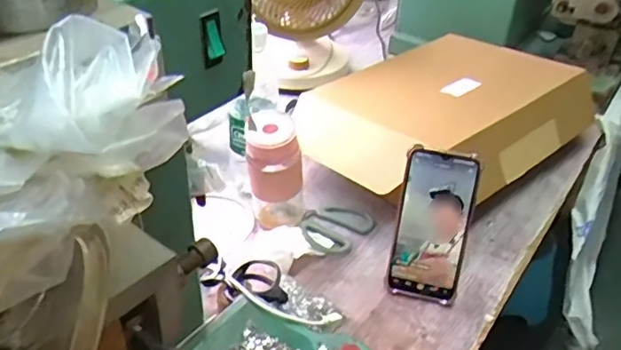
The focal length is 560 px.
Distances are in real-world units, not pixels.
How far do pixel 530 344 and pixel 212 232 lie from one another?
1149 mm

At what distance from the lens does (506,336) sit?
152.5cm

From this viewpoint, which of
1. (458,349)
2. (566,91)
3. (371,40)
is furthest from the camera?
(371,40)

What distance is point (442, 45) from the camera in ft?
3.536

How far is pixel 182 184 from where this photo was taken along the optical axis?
0.417m

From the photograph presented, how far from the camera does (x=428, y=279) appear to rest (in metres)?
0.629

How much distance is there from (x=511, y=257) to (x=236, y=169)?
0.383 metres

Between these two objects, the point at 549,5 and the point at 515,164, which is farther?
the point at 549,5

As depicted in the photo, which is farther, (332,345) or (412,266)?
(412,266)

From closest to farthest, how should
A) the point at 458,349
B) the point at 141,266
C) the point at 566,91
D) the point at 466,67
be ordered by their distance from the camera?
the point at 141,266 → the point at 458,349 → the point at 566,91 → the point at 466,67

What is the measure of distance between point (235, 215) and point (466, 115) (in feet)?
1.990

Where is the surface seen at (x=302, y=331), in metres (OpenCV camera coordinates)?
(-0.007, 0.141, 0.509)

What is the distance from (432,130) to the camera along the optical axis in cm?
124.1

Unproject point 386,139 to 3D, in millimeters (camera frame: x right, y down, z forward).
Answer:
(96, -45, 712)

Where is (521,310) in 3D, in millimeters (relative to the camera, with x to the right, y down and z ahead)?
(558, 358, 1493)

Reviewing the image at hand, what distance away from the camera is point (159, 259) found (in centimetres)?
21.5

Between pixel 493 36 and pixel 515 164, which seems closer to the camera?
pixel 515 164

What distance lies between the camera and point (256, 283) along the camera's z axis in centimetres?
60.8

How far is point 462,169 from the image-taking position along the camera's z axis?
0.603m

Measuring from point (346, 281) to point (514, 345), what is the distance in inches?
41.83

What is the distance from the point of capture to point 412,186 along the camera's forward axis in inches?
24.05

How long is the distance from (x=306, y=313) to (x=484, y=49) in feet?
2.148

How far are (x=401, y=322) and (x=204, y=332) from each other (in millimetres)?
227
